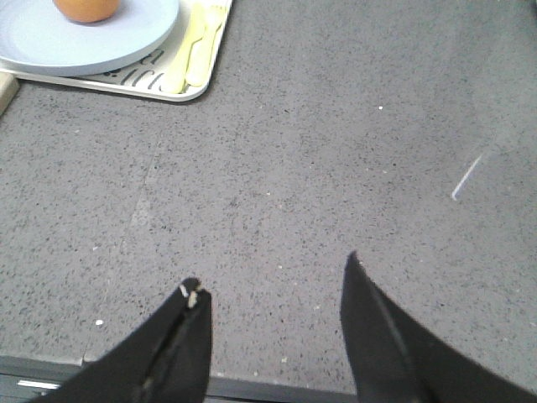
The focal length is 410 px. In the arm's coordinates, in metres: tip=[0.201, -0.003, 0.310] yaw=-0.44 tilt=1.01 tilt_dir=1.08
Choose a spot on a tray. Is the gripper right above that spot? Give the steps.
Tray: pixel (138, 79)
Spot straight below the gripper: below the image
Error right in the image ≈ -0.129 m
Error up in the image ≈ 0.324 m
Image right, in the arm's axes = (cos(yaw), sin(yaw)) = (cos(-0.44), sin(-0.44)) = (0.905, -0.426)
Image up, in the arm's axes = (-sin(yaw), cos(yaw)) = (0.426, 0.905)
Move = error right · image right + error up · image up = -0.129 · (0.905, -0.426) + 0.324 · (0.426, 0.905) = (0.021, 0.348) m
New position = tip + move = (0.201, -0.003) + (0.021, 0.348) = (0.222, 0.345) m
Distance to move = √(0.021² + 0.348²) = 0.349 m
Lined up (within 0.02 m)? 0.349 ≥ 0.02, so no
